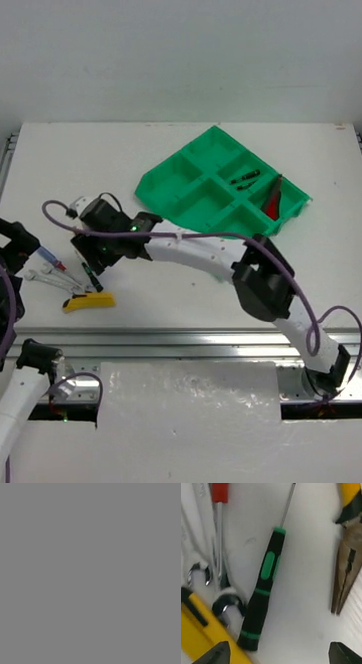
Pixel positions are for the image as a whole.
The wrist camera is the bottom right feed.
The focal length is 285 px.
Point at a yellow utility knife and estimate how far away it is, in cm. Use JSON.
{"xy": [193, 646], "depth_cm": 23.2}
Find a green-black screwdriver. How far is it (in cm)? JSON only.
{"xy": [265, 583], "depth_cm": 21.7}
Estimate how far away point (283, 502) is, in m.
0.21
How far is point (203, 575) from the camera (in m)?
0.23
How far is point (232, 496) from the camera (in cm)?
21.9
